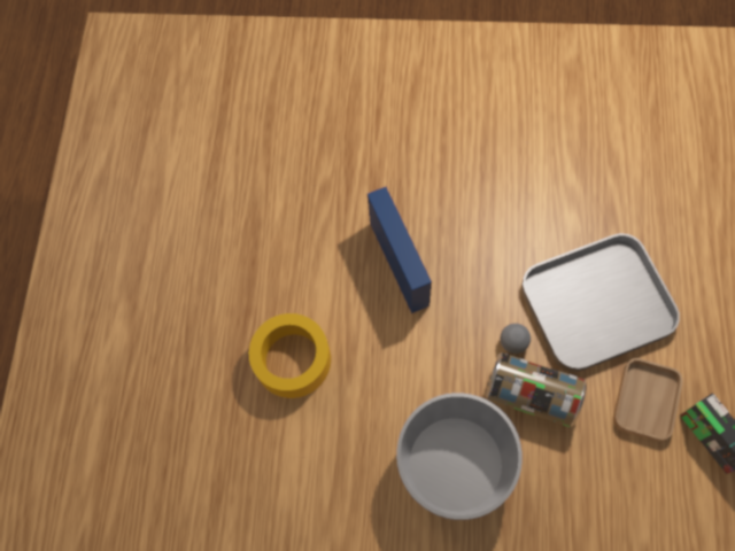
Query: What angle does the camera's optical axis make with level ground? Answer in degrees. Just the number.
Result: 69
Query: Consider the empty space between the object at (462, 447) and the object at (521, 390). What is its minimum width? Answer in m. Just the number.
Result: 0.018
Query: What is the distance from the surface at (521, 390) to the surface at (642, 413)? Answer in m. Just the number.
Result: 0.180
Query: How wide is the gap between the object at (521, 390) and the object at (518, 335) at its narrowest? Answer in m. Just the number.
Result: 0.010
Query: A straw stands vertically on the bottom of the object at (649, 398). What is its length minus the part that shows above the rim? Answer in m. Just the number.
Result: 0.015
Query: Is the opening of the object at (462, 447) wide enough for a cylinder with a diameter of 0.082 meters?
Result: yes
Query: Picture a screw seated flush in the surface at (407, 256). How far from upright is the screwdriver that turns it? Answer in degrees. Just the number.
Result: 0
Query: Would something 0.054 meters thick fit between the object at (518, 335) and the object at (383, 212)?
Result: yes
